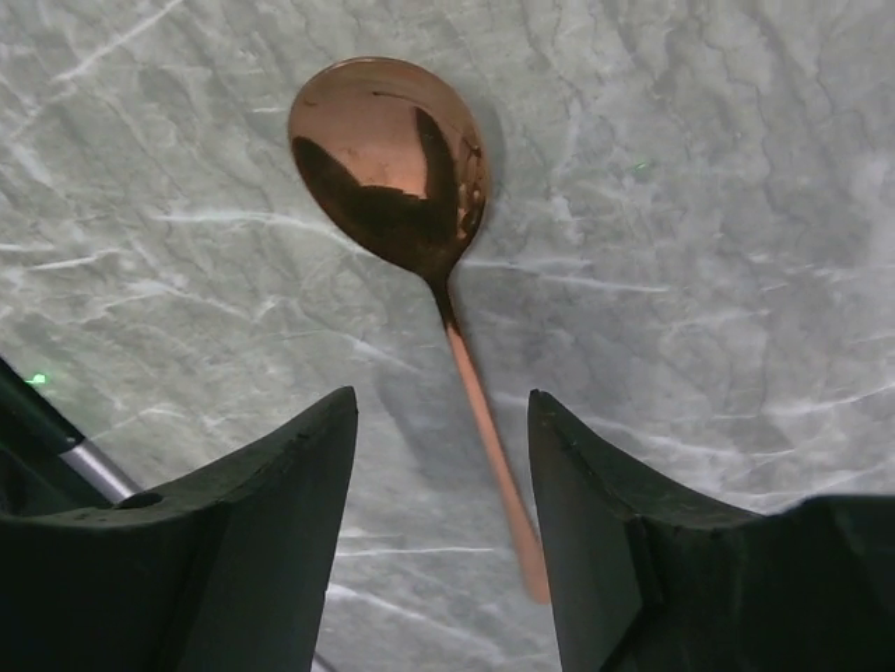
range to the shiny brown spoon at (383, 136) from gripper tips: 7 centimetres
